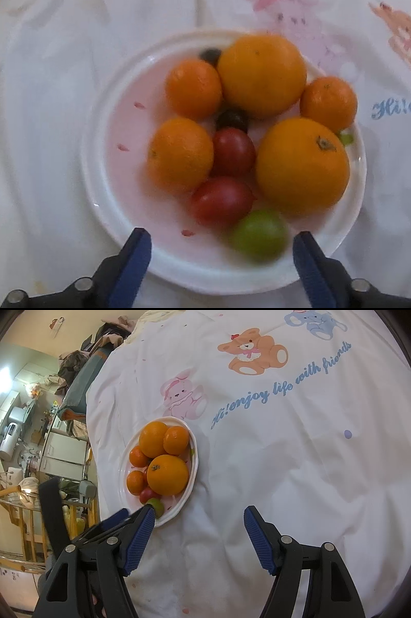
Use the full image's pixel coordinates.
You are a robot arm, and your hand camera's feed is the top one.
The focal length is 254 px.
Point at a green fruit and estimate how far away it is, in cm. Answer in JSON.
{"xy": [259, 238], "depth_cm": 14.0}
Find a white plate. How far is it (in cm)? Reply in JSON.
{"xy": [104, 160], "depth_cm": 14.9}
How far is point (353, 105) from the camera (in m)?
0.157
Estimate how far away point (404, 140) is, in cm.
17.7
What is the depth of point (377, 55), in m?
0.207
